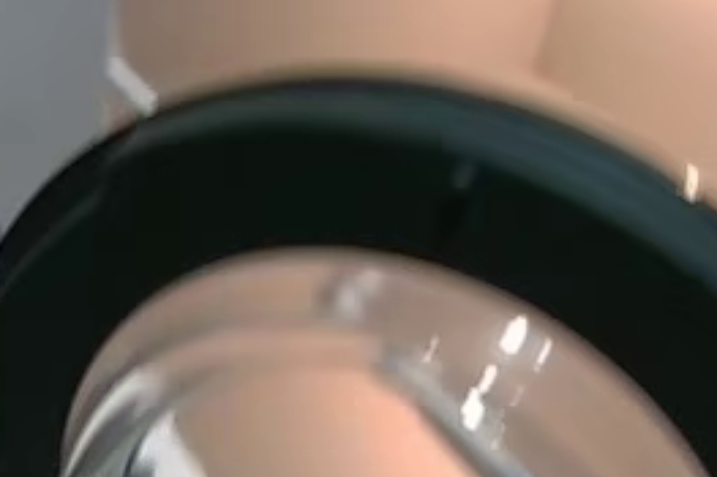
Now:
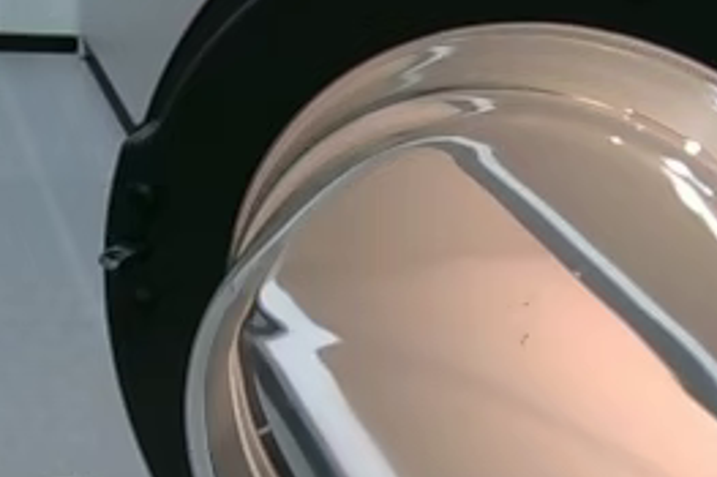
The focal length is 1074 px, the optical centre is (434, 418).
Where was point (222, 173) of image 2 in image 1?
[50, 374]
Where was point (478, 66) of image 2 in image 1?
[297, 286]
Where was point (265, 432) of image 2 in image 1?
out of view
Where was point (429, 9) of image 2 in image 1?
[244, 237]
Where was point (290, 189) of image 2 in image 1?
[116, 404]
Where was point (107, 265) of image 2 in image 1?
out of view
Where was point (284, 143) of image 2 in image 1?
[111, 351]
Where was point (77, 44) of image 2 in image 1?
out of view
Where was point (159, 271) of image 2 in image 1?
out of view
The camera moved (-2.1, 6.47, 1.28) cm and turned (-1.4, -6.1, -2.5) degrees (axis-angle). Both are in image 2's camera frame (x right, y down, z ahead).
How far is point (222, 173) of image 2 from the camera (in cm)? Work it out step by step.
In image 1: (50, 374)
Lens distortion: small
Corrected for the turn = (50, 374) rotated by (1.4, 6.1, 2.5) degrees = (177, 336)
Shift in y = 336 - 173 = 163 px
Pixels from centre = 336 - 418 = -82 px
Depth = (focal length * move down - pixels from centre * move ahead) / shift = (1074 * 6.47 - (-82) * 1.28) / 163 = (6948.78 - (-104.96)) / 163 = 7053.74 / 163 = 43.3 cm
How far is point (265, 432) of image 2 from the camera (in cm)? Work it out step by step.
In image 1: out of view, so can't triangulate
Depth ~ 43.8 cm
